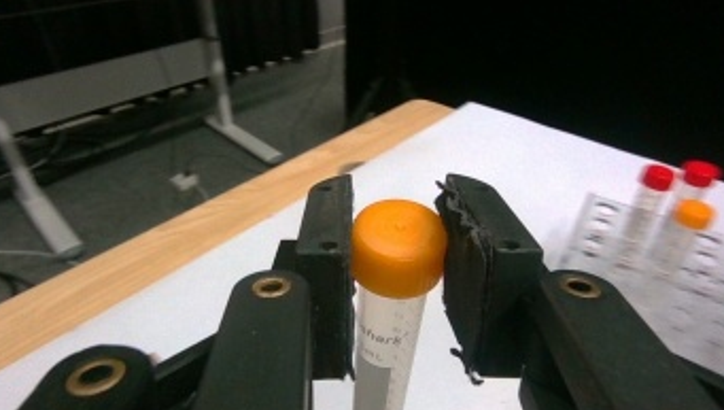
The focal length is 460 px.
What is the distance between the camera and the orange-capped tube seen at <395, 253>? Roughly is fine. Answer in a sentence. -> Along the camera's viewing axis, the orange-capped tube seen at <395, 253> is 88 mm out.
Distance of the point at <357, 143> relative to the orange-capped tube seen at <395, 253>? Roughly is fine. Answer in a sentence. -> The vector from the orange-capped tube seen at <395, 253> to the point at <357, 143> has a length of 571 mm.
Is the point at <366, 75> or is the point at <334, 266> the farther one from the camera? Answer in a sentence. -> Between the point at <334, 266> and the point at <366, 75>, the one that lies farther from the camera is the point at <366, 75>.
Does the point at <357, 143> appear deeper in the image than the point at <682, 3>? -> No.
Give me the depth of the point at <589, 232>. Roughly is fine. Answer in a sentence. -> The distance from the camera to the point at <589, 232> is 358 mm.
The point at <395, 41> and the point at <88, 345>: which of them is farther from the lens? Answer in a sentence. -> Of the point at <395, 41> and the point at <88, 345>, the one with the larger depth is the point at <395, 41>.
